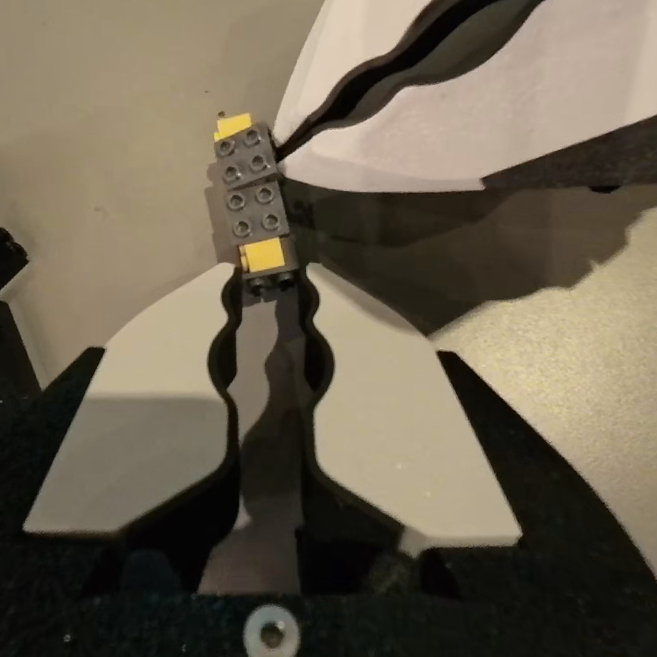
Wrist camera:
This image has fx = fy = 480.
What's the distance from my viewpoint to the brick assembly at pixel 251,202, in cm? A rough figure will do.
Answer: 13 centimetres
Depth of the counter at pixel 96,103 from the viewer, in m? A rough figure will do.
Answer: 0.16 metres
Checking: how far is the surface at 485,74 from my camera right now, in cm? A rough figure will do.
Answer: 10 centimetres
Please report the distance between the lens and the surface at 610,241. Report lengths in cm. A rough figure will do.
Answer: 15 centimetres
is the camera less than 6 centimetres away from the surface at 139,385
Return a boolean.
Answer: false
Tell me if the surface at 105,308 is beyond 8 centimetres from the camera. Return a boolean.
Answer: true
